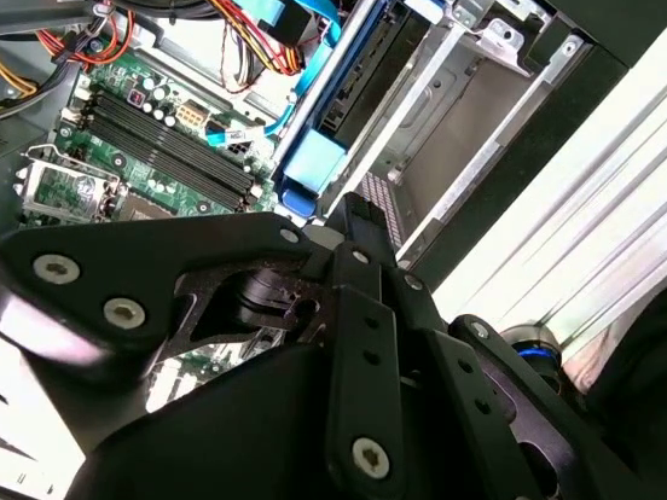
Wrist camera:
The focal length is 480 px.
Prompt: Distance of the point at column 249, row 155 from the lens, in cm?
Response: approx. 38.0 centimeters

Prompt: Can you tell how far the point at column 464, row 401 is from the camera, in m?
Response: approx. 0.085 meters

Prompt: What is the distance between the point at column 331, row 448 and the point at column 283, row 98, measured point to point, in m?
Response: approx. 0.339 meters

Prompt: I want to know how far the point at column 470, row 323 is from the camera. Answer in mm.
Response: approx. 123 millimeters

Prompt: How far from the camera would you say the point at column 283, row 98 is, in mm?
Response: approx. 368 millimeters

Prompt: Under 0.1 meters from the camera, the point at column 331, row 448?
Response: yes

